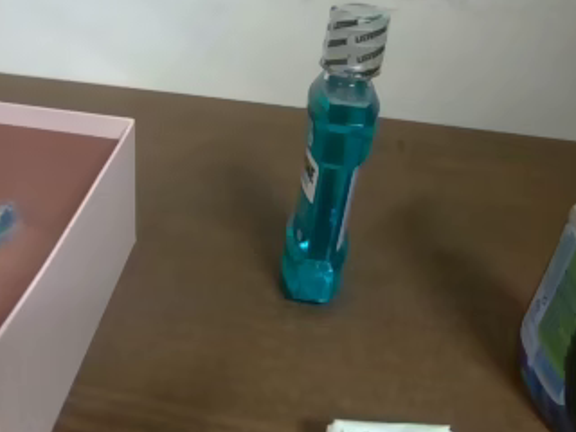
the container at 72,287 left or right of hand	left
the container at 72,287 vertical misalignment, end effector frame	down: 96 mm
